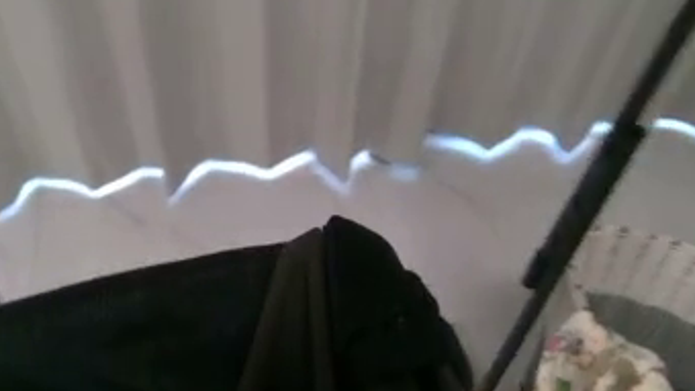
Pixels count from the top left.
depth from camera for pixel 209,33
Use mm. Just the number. 1325
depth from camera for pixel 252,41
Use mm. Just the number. 1347
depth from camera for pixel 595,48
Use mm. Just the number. 1574
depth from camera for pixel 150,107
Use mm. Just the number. 1400
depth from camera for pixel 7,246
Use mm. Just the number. 1410
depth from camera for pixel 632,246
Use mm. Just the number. 1052
